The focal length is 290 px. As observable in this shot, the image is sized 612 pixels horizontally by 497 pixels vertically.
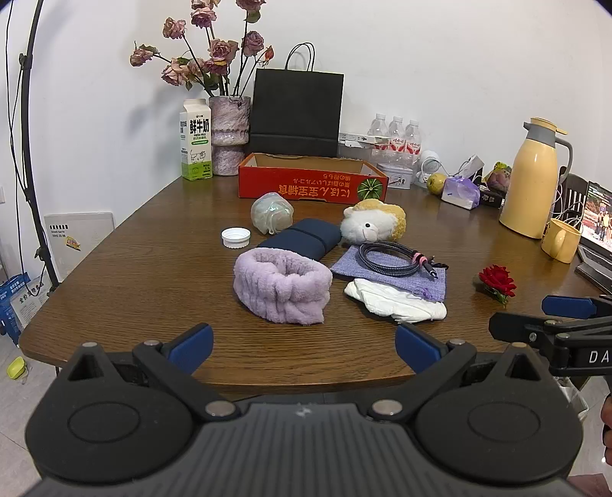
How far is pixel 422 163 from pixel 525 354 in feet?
3.118

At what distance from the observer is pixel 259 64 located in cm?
75.4

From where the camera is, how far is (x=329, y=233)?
40.9 cm

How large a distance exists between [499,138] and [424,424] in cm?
127.0

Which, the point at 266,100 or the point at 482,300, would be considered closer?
the point at 482,300

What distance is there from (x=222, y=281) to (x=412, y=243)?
1.049 feet

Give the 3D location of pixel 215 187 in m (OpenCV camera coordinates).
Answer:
(-0.227, -0.173, 0.693)

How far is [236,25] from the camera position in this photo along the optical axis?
2.250 feet

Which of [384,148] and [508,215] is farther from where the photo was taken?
[384,148]

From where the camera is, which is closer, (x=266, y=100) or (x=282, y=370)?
(x=282, y=370)

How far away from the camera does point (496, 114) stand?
85.8 centimetres

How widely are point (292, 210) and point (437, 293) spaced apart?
248 mm

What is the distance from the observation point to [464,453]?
0.040m

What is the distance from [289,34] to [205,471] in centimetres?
101.5

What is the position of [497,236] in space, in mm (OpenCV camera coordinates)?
(451, -45, 559)

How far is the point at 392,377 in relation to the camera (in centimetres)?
21.9

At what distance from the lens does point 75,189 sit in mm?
866

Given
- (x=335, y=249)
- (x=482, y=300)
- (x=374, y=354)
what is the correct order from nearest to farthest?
(x=374, y=354) → (x=482, y=300) → (x=335, y=249)

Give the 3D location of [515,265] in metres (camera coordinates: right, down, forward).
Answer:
(0.395, 0.019, 0.430)

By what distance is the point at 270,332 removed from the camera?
259mm

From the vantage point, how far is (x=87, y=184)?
0.867 m

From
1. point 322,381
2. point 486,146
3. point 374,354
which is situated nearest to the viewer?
point 322,381

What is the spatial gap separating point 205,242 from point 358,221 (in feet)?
0.753
